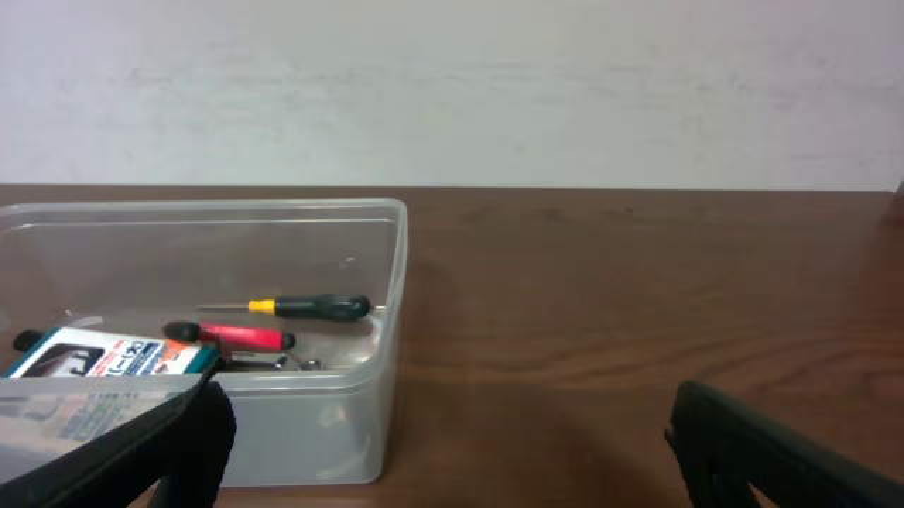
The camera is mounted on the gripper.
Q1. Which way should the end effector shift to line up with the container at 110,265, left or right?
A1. Left

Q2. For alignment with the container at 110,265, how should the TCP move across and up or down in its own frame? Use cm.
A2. 27.0 cm to the left and 8.9 cm down

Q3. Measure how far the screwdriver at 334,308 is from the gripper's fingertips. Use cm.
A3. ~29.0 cm

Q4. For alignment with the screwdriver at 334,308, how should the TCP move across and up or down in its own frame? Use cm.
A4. 9.3 cm to the left and 12.3 cm down

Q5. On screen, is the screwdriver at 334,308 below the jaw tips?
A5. No

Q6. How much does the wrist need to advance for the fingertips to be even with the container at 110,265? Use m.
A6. ~0.251 m

